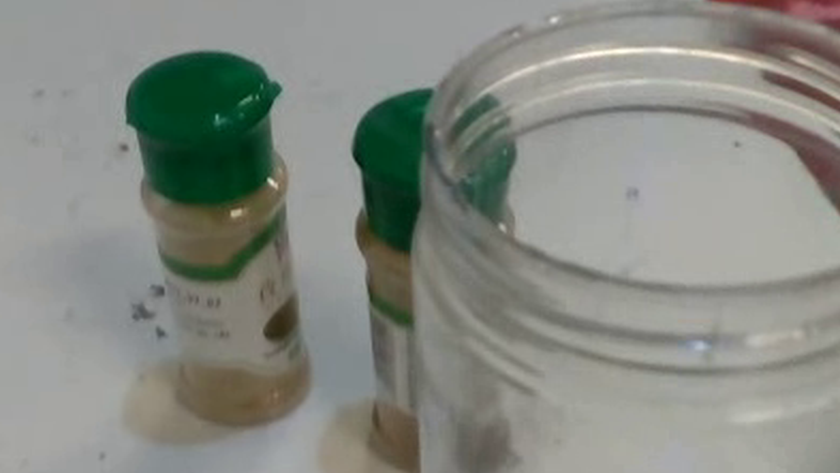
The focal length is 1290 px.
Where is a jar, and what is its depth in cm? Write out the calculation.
Pixel: (214, 185)
Endpoints: (158, 245), (288, 231)
Size in the image = √((288 − 158)² + (245 − 231)²) = 131 px
Actual size ≈ 3.4 cm
Depth = focal length × actual size / size in the image = 1290 × 3.4 / 131 = 33.5 cm
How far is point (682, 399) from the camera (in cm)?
14.4
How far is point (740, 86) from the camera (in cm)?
18.1
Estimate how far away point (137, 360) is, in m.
0.395
